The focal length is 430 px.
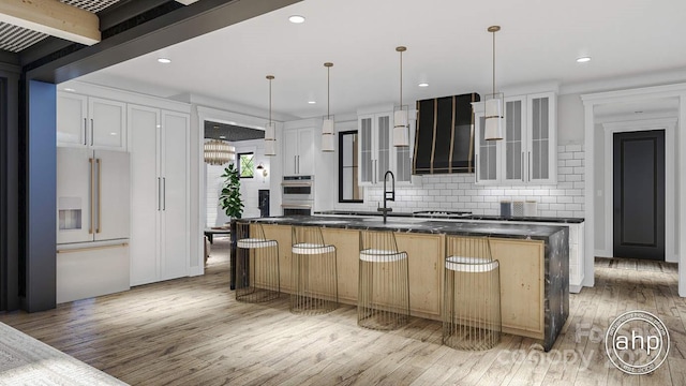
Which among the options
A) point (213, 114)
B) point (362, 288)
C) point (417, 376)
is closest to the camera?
point (417, 376)

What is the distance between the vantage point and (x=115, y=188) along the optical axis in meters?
5.22

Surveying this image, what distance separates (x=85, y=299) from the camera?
16.3 ft

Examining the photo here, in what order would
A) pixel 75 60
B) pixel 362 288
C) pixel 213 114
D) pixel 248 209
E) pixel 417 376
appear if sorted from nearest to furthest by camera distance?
pixel 417 376, pixel 75 60, pixel 362 288, pixel 213 114, pixel 248 209

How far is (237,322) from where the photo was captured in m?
4.13

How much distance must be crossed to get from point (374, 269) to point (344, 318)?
58cm

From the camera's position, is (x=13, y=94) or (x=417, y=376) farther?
(x=13, y=94)

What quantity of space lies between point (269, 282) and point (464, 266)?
108 inches

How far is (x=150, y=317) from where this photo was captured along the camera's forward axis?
13.9 ft

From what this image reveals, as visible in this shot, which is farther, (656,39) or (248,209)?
(248,209)

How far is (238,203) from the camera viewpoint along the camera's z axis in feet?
30.7

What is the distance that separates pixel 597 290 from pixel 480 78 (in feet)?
10.0

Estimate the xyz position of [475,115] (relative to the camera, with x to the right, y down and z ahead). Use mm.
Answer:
(1901, -1116, 6227)

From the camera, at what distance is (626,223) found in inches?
319

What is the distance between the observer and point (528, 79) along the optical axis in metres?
5.57

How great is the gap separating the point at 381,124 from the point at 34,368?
635cm

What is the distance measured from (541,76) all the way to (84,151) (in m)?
5.55

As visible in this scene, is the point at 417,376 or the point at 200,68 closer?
the point at 417,376

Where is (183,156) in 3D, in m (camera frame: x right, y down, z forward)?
(-2.29, -0.53, 6.23)

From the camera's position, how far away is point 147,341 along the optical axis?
3.58m

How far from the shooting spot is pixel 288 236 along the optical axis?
5188mm

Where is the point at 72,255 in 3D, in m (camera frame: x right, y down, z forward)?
(-3.02, 0.70, 4.84)

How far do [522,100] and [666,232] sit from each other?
4176 mm
